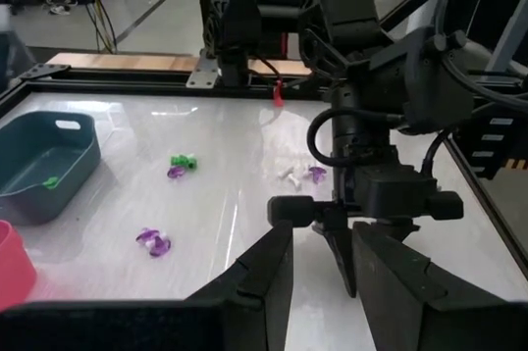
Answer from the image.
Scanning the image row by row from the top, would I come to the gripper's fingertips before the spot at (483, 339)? Yes
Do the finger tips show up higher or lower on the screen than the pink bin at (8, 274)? Higher
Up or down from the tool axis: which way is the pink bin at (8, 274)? Down
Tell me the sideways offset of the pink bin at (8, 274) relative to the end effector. Left by 25.8 cm
